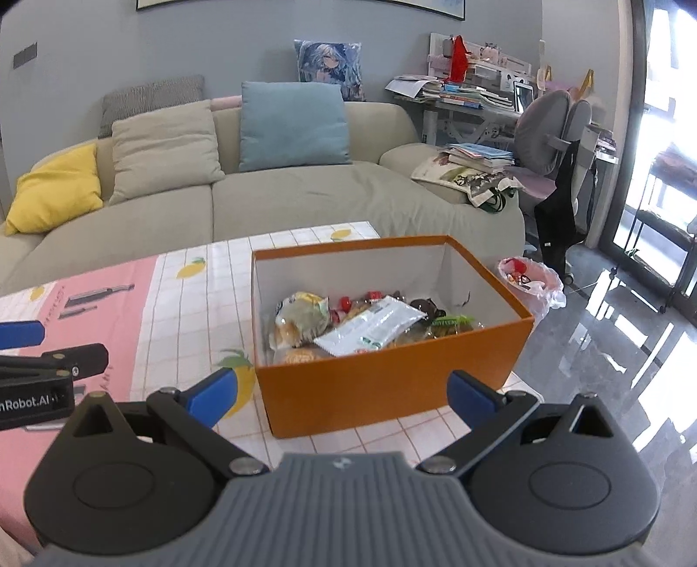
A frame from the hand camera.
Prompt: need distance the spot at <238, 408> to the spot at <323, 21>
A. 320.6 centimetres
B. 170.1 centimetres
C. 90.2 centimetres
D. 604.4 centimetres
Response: B

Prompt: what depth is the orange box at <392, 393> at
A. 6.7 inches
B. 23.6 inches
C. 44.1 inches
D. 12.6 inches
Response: D

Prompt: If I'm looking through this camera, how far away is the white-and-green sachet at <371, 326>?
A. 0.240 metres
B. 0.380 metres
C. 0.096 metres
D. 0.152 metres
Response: B

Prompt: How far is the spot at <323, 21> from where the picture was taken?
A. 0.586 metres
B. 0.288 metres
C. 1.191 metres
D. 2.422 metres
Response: C

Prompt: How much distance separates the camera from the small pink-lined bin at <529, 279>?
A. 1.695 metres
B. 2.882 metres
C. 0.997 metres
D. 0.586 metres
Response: C

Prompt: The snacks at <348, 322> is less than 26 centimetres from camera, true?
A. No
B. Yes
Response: A

